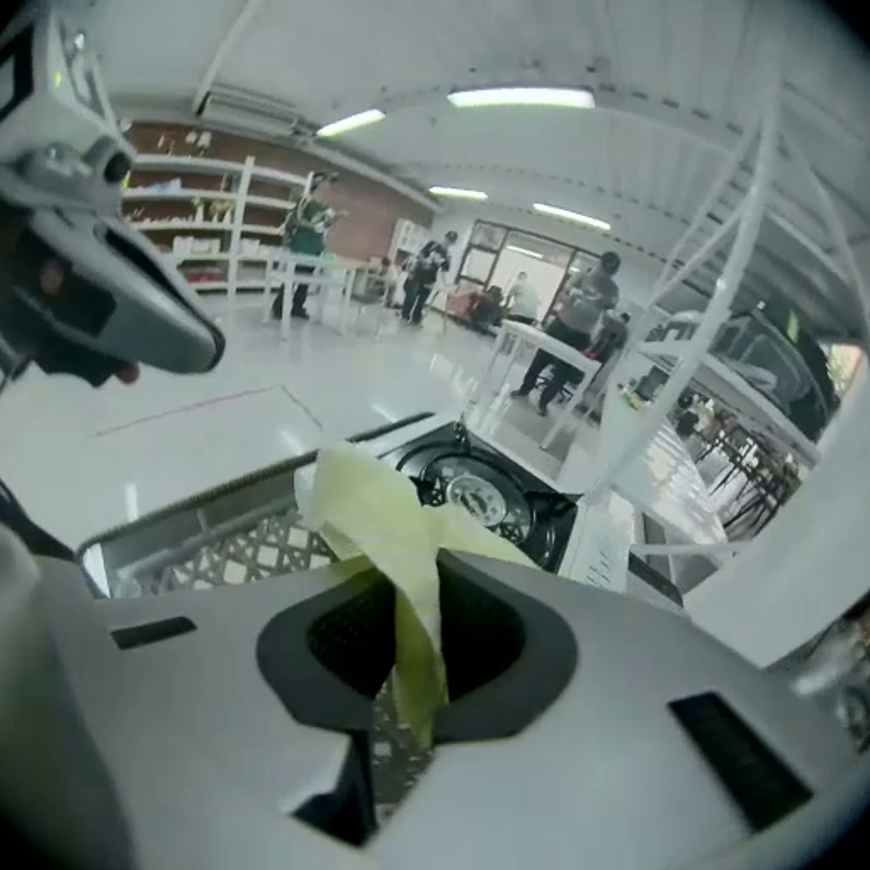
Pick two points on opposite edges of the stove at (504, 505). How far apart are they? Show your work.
Real size ≈ 21.6 cm
Edges: (408, 442), (566, 545)
Size in the image = sqrt((566 - 408)^2 + (545 - 442)^2) = 189 px
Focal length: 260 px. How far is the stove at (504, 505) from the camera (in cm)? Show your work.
Distance = focal length * real size / size in the image = 260 * 21.6 / 189 = 29.7 cm
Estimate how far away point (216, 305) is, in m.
2.657
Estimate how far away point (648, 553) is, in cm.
57.5
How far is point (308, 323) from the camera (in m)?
2.838
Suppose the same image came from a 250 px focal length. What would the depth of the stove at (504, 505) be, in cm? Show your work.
Distance = focal length * real size / size in the image = 250 * 21.6 / 189 = 28.6 cm
